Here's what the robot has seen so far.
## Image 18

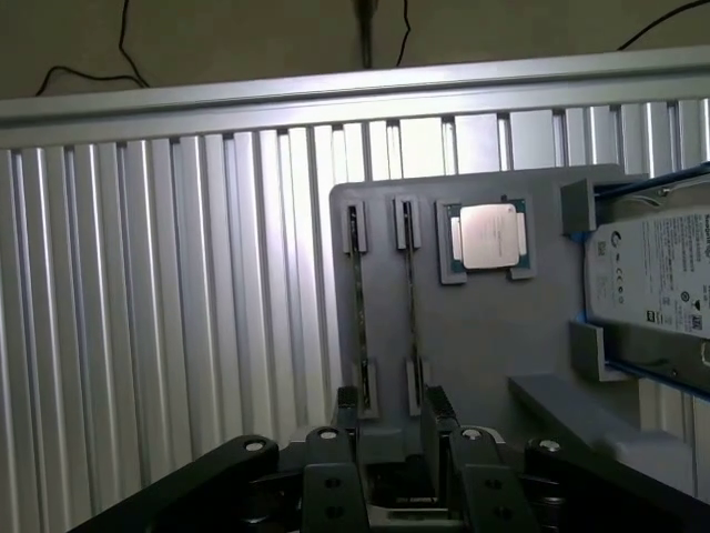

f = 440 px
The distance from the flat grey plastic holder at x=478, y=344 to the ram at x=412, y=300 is 56 mm.
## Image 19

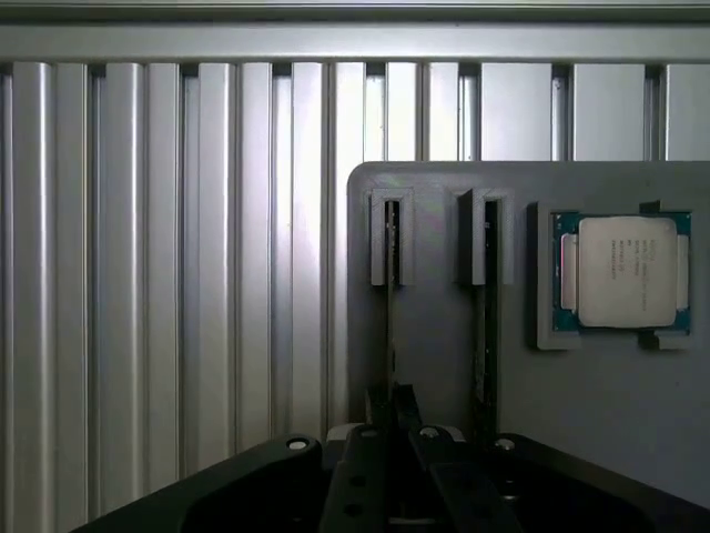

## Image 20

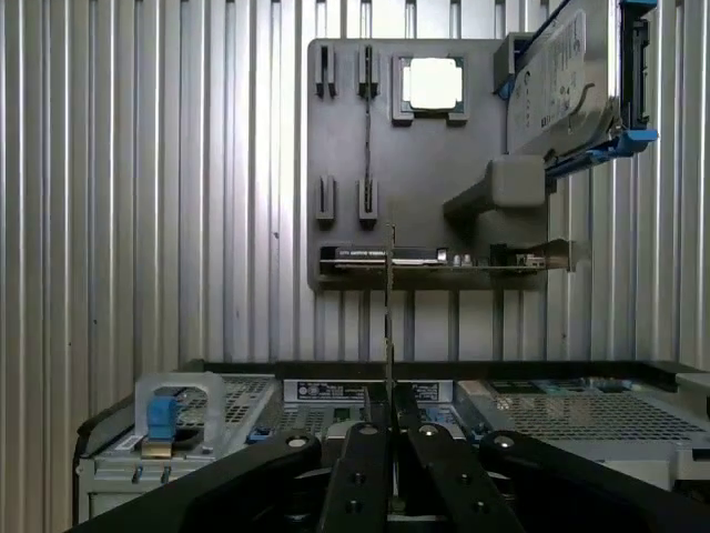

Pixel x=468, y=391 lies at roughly 335 mm from the camera.
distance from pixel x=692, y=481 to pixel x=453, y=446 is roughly 222 mm
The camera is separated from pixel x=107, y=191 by 380 mm.
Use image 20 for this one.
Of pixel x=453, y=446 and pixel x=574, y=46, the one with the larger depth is pixel x=574, y=46.
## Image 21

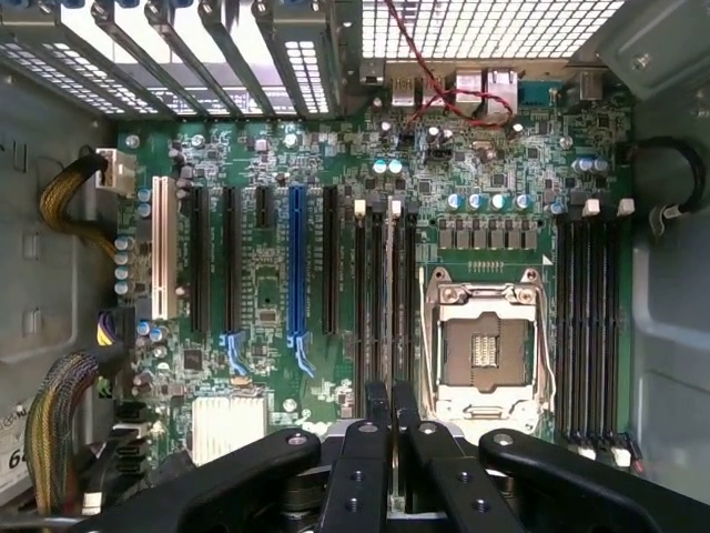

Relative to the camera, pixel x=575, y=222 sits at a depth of 259 mm.
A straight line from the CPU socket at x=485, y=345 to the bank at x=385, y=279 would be 74 mm long.
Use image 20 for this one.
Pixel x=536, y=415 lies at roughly 280 mm from the camera.
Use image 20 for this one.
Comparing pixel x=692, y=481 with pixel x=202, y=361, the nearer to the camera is pixel x=692, y=481.
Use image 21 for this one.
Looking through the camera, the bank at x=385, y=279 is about 266 mm away.
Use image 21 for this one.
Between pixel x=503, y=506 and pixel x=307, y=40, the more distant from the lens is pixel x=307, y=40.
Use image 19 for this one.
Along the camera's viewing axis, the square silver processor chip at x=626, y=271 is 165 mm out.
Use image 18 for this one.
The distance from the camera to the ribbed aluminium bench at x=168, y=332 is 319 mm.
